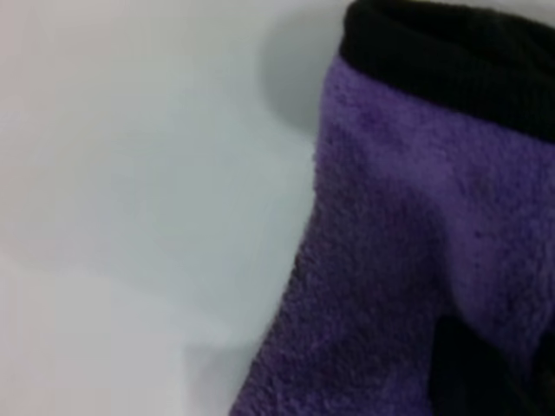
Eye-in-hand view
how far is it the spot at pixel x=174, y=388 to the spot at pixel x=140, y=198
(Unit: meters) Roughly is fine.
0.05m
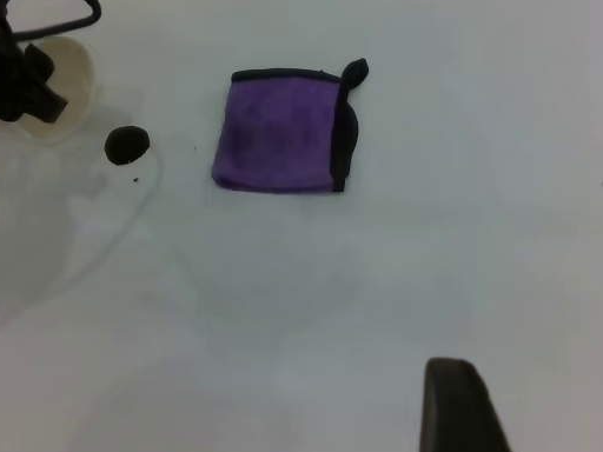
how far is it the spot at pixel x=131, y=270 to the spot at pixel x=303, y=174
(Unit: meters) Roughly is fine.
0.15m
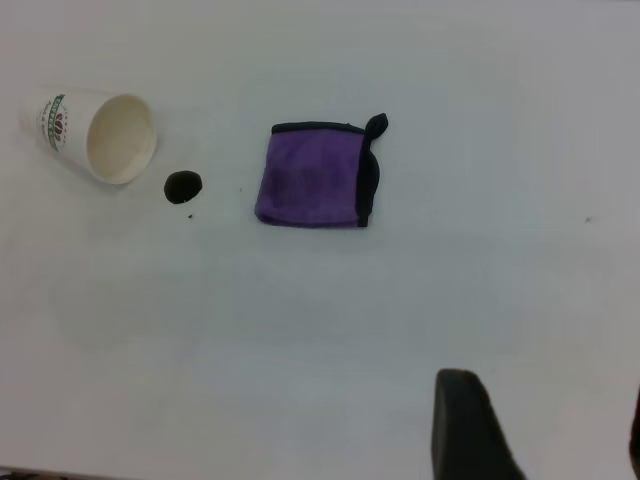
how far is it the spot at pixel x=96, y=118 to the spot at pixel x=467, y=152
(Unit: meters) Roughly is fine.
0.36m
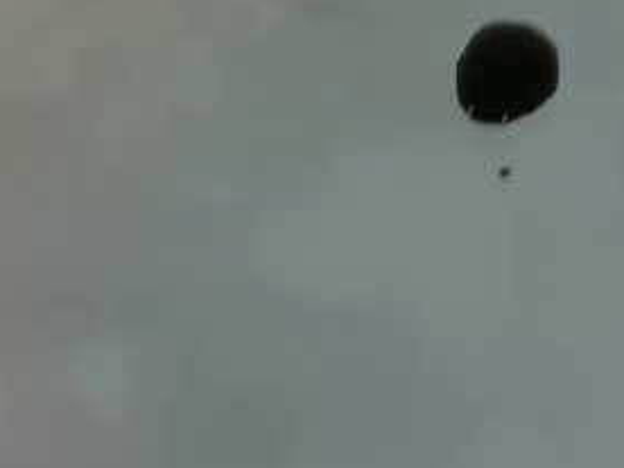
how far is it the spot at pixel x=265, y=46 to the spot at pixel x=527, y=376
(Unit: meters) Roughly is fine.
0.17m
